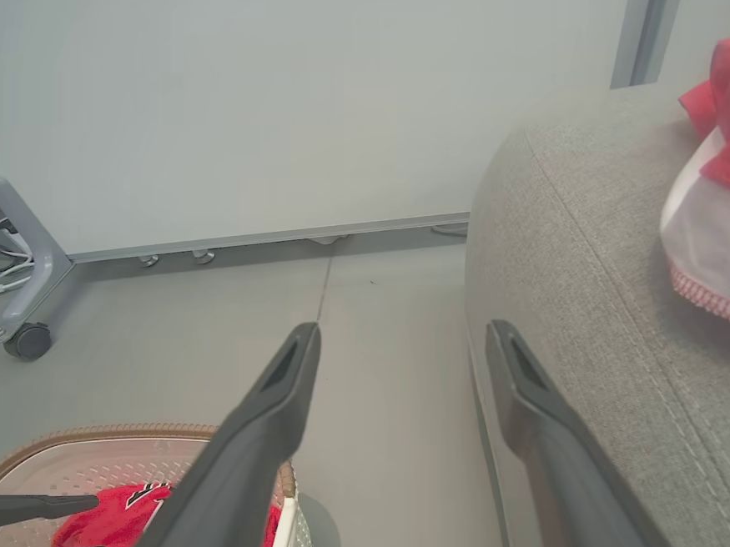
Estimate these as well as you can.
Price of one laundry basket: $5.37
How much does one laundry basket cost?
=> One laundry basket costs $5.37.
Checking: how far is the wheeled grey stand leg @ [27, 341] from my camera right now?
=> 67.7 centimetres
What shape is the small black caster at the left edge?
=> Round, like a wheel
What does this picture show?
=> A gripper's two dark grey fingers point over a grey floor, with a basket holding red fabric at the lower left, a grey upholstered piece of furniture on the right and a pale panel behind.
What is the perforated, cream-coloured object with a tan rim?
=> A plastic basket
